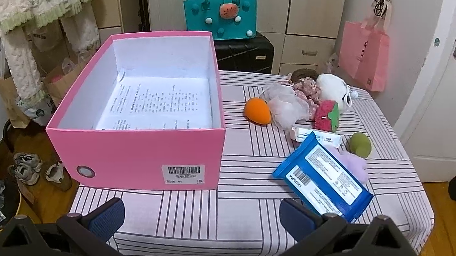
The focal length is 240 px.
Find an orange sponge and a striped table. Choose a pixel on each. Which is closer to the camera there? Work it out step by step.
Orange sponge: at (257, 110), depth: about 39.2 cm
Striped table: at (245, 203), depth: about 30.3 cm
Depths: 30.3 < 39.2
Closer to the camera: striped table
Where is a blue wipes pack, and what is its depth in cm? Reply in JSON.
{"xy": [323, 179], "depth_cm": 28.2}
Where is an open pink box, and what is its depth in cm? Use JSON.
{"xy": [145, 154], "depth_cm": 26.1}
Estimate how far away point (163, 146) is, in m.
0.252
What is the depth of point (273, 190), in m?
0.315
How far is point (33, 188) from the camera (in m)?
1.063
